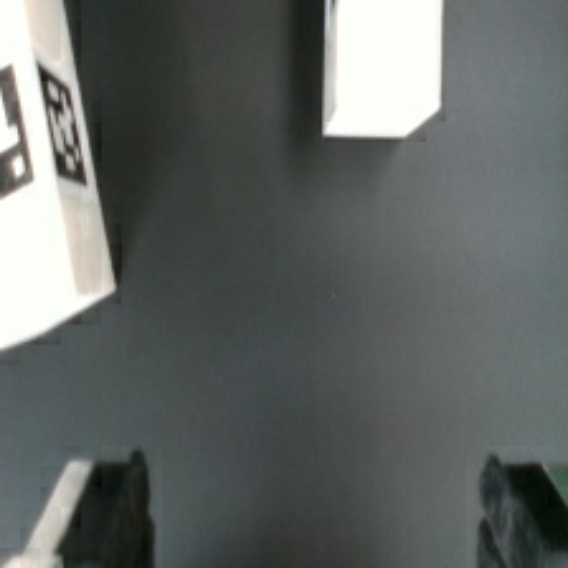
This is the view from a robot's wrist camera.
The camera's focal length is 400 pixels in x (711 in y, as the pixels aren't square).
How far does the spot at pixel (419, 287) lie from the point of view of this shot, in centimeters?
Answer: The depth is 14.8 centimeters.
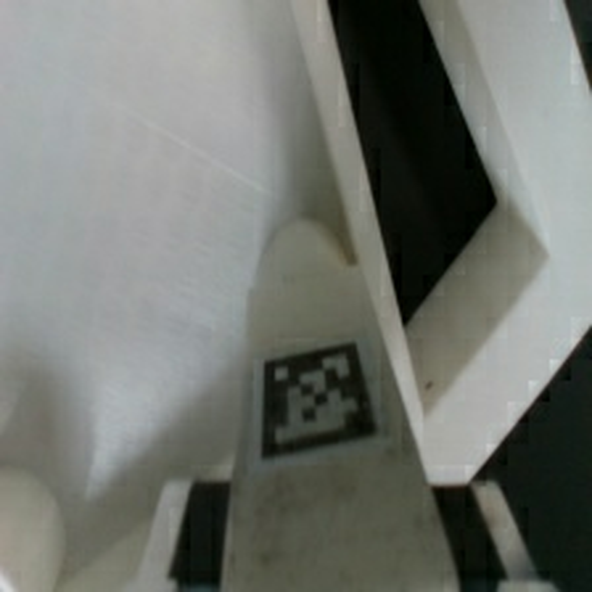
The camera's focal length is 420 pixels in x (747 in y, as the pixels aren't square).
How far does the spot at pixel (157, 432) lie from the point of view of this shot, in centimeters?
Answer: The depth is 13.4 centimeters.
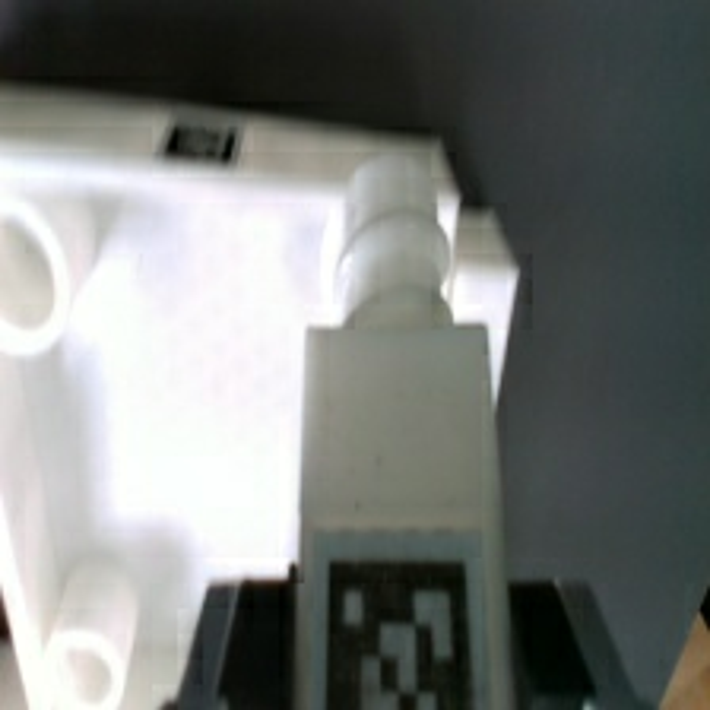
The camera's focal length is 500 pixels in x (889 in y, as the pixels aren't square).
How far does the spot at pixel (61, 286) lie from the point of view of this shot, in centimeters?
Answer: The depth is 18.8 centimeters.
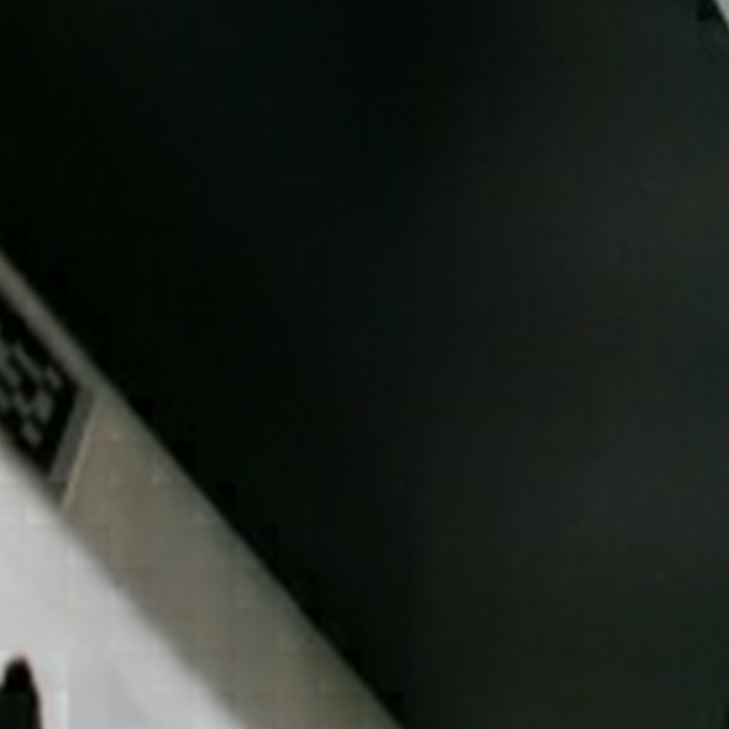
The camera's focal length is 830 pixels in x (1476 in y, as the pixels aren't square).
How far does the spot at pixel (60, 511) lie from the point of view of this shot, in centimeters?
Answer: The depth is 10.9 centimeters.
